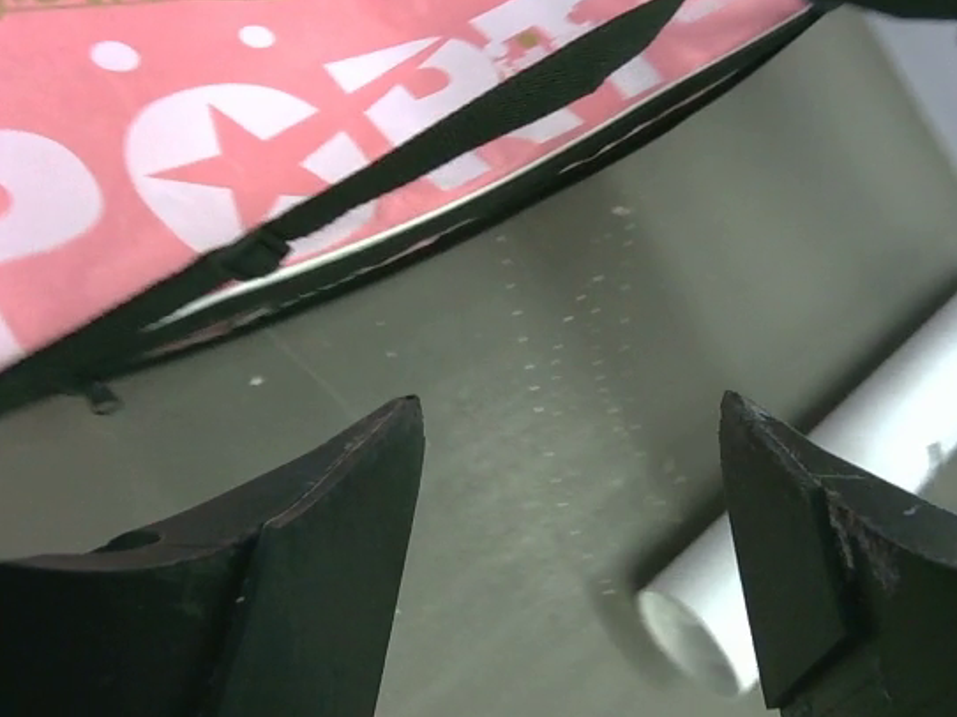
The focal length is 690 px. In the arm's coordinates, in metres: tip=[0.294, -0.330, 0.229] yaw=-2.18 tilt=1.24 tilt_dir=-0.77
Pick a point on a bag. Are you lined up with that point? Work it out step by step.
Bag: at (242, 128)
Spot straight below the gripper: (387, 496)
Offset right in the image ≈ -0.088 m
Offset up in the image ≈ 0.165 m
Image right, in the arm's axes = (cos(yaw), sin(yaw)) = (cos(-2.18), sin(-2.18)) = (-0.572, -0.820)
Image up, in the arm's axes = (-sin(yaw), cos(yaw)) = (0.820, -0.572)
Move = offset right · image right + offset up · image up = -0.088 · (-0.572, -0.820) + 0.165 · (0.820, -0.572) = (0.186, -0.022) m
Target = tip + move = (0.294, -0.330) + (0.186, -0.022) = (0.480, -0.352) m
Length of the move = √(0.186² + (-0.022)²) = 0.187 m
Lined up (within 0.02 m)? 0.187 ≥ 0.02, so no
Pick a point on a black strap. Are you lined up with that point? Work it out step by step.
Black strap: at (572, 71)
Spot straight below the gripper: (387, 496)
Offset right in the image ≈ 0.013 m
Offset up in the image ≈ 0.113 m
Image right, in the arm's axes = (cos(yaw), sin(yaw)) = (cos(-2.18), sin(-2.18)) = (-0.572, -0.820)
Image up, in the arm's axes = (-sin(yaw), cos(yaw)) = (0.820, -0.572)
Move = offset right · image right + offset up · image up = 0.013 · (-0.572, -0.820) + 0.113 · (0.820, -0.572) = (0.085, -0.075) m
Target = tip + move = (0.294, -0.330) + (0.085, -0.075) = (0.379, -0.405) m
Length of the move = √(0.085² + (-0.075)²) = 0.113 m
Lined up (within 0.02 m)? 0.113 ≥ 0.02, so no
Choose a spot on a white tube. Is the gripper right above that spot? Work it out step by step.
White tube: at (929, 394)
Spot straight below the gripper: (387, 496)
Offset right in the image ≈ 0.304 m
Offset up in the image ≈ 0.066 m
Image right, in the arm's axes = (cos(yaw), sin(yaw)) = (cos(-2.18), sin(-2.18)) = (-0.572, -0.820)
Image up, in the arm's axes = (-sin(yaw), cos(yaw)) = (0.820, -0.572)
Move = offset right · image right + offset up · image up = 0.304 · (-0.572, -0.820) + 0.066 · (0.820, -0.572) = (-0.120, -0.287) m
Target = tip + move = (0.294, -0.330) + (-0.120, -0.287) = (0.174, -0.617) m
Length of the move = √((-0.120)² + (-0.287)²) = 0.311 m
Lined up (within 0.02 m)? 0.311 ≥ 0.02, so no
